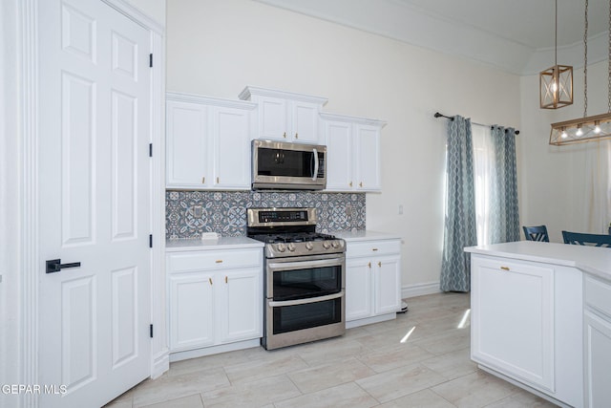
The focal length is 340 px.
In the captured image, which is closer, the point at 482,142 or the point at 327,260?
the point at 327,260

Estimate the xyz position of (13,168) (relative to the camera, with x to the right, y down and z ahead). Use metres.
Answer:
(-1.40, -0.17, 1.65)

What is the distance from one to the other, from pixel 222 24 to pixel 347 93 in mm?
1609

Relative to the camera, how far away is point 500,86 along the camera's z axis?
18.5 ft

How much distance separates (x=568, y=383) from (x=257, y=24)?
3.99 metres

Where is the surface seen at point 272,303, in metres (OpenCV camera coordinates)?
(-0.28, 0.84, 2.91)

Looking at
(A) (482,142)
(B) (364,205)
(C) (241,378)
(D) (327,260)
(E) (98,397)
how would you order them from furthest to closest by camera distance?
(A) (482,142) > (B) (364,205) > (D) (327,260) > (C) (241,378) > (E) (98,397)

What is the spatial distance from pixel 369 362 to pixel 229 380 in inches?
42.9

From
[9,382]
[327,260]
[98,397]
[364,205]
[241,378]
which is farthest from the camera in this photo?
[364,205]

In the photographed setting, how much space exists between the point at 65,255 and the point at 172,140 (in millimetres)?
1332

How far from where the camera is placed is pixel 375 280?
3.58 meters

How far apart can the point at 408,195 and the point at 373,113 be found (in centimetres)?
120

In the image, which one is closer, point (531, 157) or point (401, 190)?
point (401, 190)

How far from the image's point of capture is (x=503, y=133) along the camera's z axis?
5.44 m

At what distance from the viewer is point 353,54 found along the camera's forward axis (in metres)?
4.29

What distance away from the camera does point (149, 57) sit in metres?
2.49

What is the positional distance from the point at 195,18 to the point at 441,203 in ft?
12.7

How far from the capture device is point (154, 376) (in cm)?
247

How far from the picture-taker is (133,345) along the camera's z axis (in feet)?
7.65

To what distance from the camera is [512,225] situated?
5.47 metres

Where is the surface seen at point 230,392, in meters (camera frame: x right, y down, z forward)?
(-0.50, 1.26, 2.30)

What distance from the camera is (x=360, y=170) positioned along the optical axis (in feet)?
12.7

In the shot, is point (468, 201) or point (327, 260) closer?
point (327, 260)
